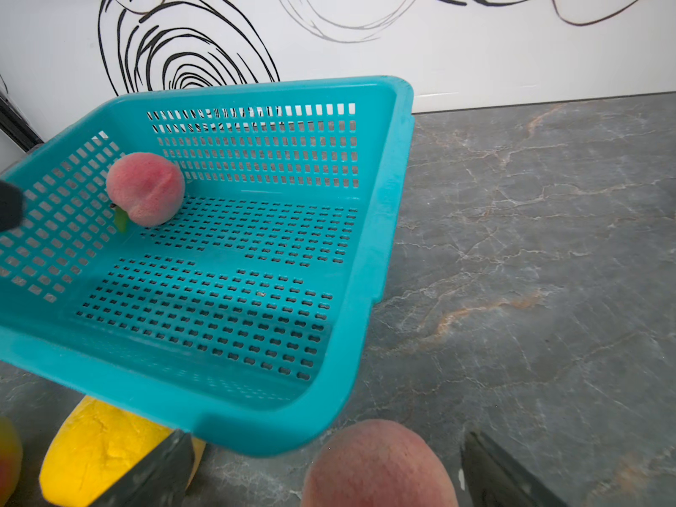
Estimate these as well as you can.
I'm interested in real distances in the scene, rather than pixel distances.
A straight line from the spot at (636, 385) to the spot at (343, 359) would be 19.8 centimeters long.
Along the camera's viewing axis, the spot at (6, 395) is 23.6 centimeters out.
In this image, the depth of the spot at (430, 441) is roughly 17.6 centimeters.
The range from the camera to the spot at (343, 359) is 10.6 centimeters.
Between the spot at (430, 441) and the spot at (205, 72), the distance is 54.4 centimeters.
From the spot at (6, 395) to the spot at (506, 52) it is 63.3 centimeters.
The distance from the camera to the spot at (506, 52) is 37.2 centimeters.
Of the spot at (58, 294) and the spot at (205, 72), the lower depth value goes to the spot at (58, 294).
